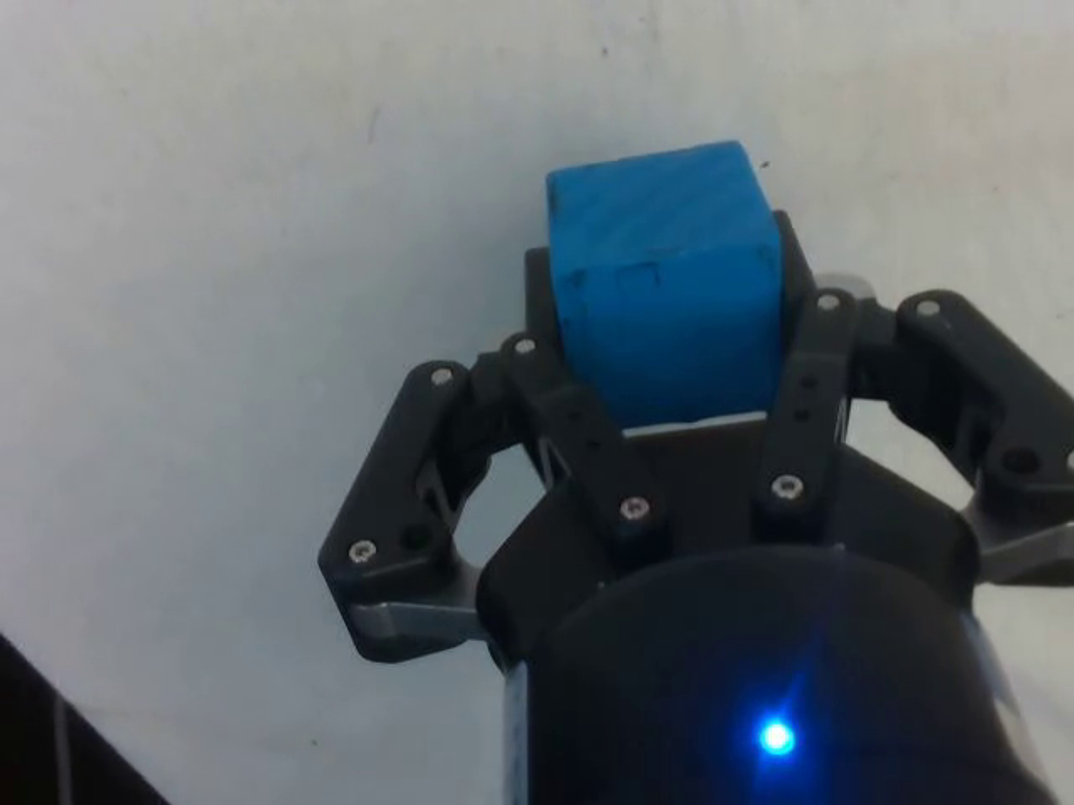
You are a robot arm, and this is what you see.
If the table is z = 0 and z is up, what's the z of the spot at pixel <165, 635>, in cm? 0.0 cm
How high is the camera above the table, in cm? 32.6 cm
